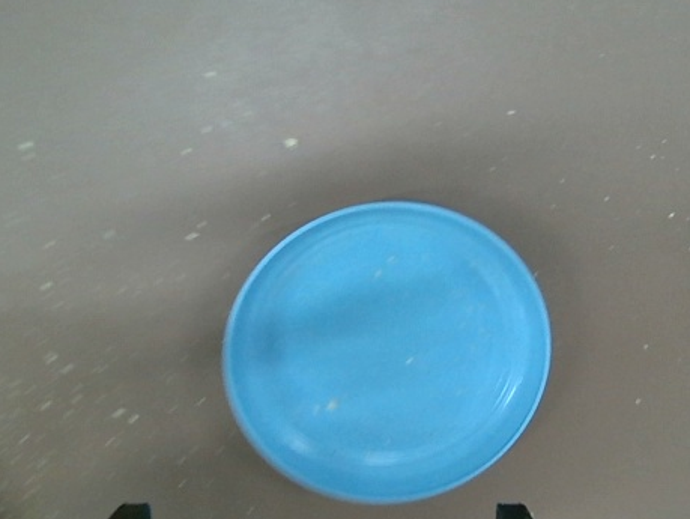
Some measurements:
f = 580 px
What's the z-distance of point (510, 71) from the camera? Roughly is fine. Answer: Maybe 34cm.
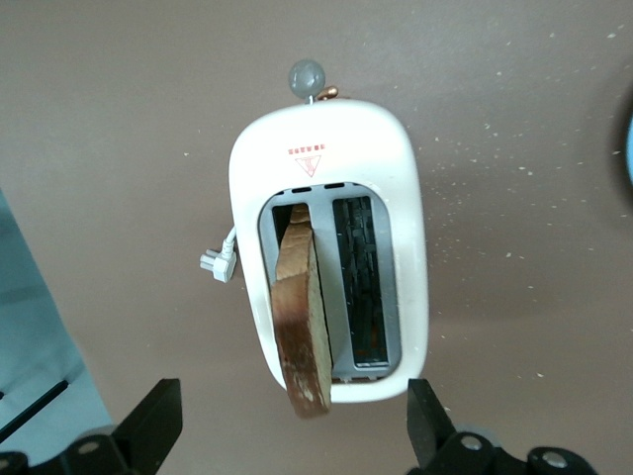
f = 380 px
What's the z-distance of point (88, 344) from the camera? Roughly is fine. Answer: Maybe 52cm.
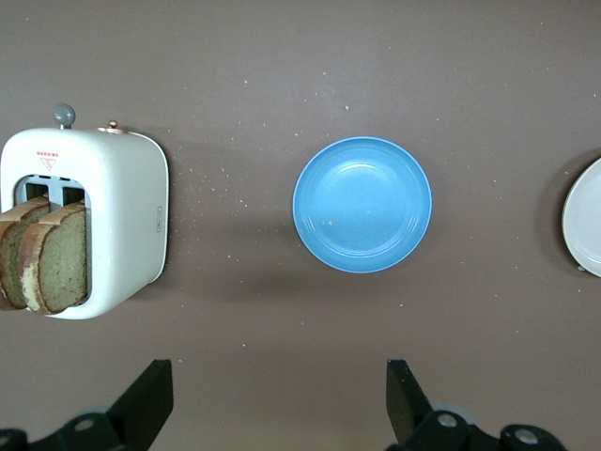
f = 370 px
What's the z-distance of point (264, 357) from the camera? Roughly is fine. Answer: Maybe 61cm.
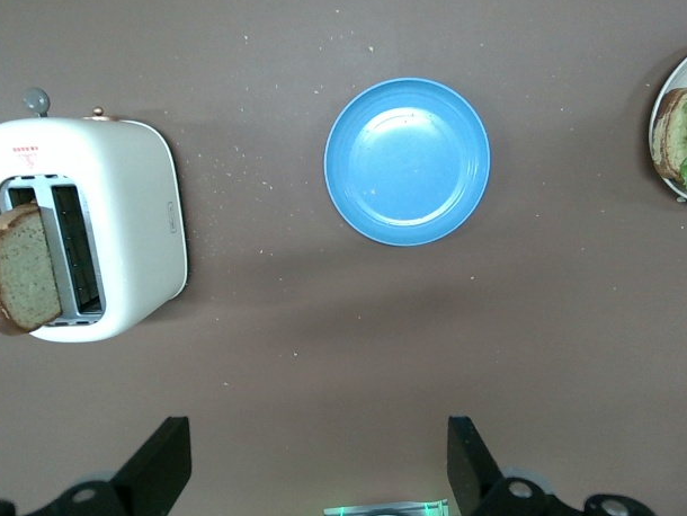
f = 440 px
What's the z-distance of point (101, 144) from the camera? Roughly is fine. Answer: Maybe 42cm.
